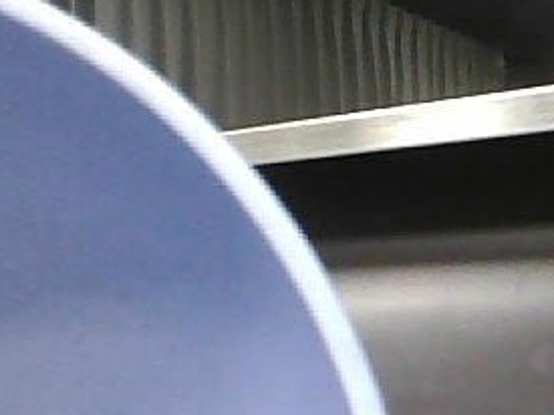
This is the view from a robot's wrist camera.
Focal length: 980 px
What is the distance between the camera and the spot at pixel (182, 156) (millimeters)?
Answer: 130 millimeters
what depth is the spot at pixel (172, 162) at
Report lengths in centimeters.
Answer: 13.2 centimeters
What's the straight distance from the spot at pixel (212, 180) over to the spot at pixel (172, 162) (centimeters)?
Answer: 0.6 centimeters
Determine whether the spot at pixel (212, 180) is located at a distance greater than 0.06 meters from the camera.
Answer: Yes
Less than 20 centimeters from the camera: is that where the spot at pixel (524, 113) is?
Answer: No
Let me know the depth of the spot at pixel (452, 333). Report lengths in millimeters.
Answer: 346 millimeters
